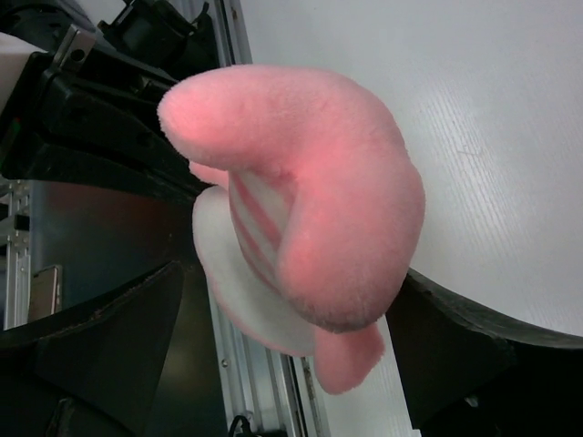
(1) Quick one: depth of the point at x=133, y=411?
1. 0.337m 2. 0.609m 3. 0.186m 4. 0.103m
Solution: 4
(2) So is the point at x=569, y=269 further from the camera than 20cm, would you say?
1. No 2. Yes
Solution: 2
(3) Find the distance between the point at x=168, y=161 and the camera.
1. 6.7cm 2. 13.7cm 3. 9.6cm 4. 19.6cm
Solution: 4
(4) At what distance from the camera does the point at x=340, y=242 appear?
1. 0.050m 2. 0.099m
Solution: 2
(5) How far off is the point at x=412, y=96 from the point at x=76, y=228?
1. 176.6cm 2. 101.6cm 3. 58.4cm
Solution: 3
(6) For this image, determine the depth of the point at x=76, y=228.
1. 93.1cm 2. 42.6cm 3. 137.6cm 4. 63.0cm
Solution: 4
